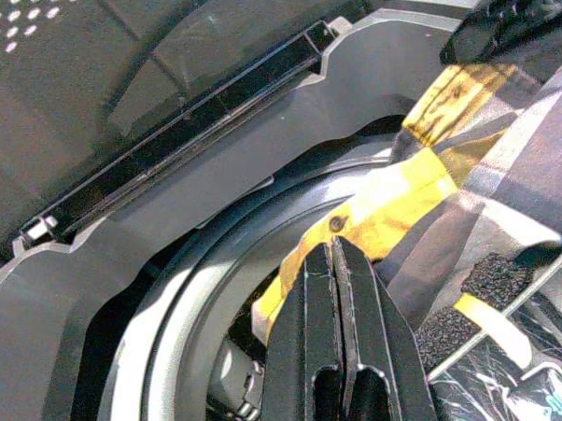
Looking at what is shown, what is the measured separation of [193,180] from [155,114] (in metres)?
0.071

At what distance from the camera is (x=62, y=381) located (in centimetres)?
32.4

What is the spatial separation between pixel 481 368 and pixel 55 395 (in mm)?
344

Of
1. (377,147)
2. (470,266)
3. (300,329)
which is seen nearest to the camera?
(300,329)

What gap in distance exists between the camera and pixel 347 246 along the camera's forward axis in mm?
100

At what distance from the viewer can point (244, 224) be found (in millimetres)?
474

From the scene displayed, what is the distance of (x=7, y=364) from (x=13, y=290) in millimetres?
65

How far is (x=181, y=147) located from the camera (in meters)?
0.355

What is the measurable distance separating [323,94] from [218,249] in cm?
22.9

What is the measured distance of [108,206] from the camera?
1.213 feet

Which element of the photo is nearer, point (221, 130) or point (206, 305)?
point (221, 130)

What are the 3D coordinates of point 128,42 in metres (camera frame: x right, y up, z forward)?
(-0.129, 0.142, 0.315)

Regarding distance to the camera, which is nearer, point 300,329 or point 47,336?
point 300,329

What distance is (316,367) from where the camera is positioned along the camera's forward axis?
0.227 feet

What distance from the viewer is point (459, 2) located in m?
0.281

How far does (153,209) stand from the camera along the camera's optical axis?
367 mm

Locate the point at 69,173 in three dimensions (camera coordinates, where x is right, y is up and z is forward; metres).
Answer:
(-0.199, 0.035, 0.355)

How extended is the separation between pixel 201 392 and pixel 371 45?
40.5 cm

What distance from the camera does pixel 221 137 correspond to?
0.351m

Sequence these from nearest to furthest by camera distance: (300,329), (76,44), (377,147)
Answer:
1. (300,329)
2. (76,44)
3. (377,147)

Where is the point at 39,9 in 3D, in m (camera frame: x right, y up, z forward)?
(-0.183, 0.152, 0.284)

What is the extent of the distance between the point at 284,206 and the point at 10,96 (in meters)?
0.291
